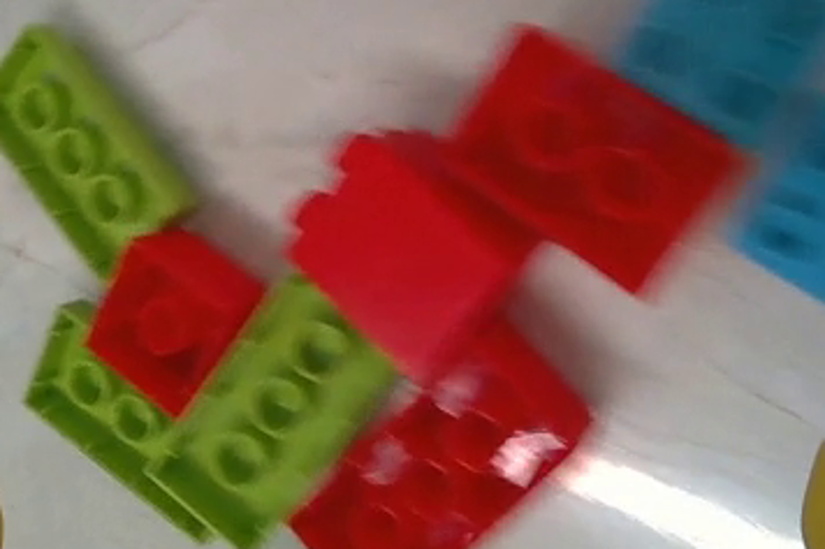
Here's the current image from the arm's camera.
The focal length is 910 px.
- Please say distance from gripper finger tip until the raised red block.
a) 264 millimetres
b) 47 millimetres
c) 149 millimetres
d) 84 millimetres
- d
